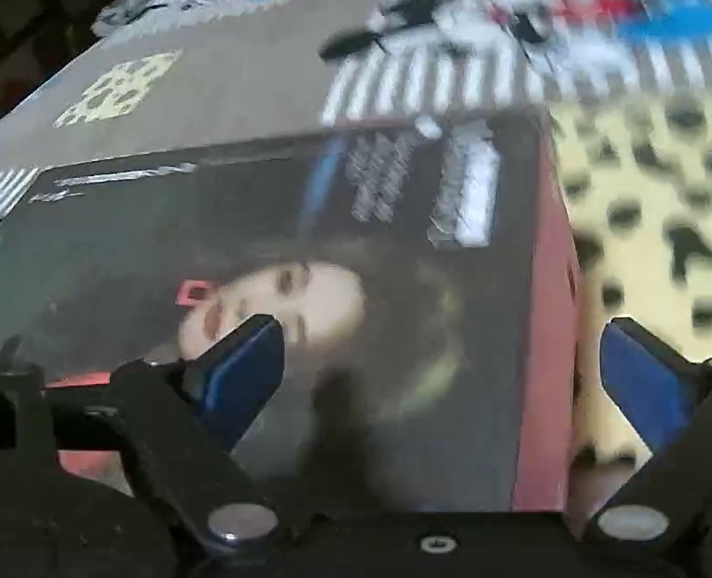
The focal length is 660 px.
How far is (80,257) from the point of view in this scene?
277 millimetres

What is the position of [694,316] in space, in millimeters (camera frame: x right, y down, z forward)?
(157, 17, 280)

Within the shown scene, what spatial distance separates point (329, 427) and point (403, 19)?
1.733 feet

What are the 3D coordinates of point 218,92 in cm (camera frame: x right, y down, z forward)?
(-14.2, -19.3, 63.2)

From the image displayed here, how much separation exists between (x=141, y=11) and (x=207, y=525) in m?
1.09

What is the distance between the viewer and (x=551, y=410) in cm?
18.7

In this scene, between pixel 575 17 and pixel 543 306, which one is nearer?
pixel 543 306

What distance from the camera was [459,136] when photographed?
248 millimetres

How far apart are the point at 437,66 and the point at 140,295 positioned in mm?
360

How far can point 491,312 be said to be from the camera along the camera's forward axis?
187mm

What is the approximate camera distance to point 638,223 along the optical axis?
32.9cm

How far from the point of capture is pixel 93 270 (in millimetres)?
265

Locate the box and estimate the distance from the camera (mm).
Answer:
[295, 279], 224 mm

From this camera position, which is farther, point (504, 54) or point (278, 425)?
point (504, 54)

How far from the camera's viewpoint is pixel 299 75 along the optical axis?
59.2 cm

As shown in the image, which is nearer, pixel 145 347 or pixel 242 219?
pixel 145 347

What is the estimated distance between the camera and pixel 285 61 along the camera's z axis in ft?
2.07

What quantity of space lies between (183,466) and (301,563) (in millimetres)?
21
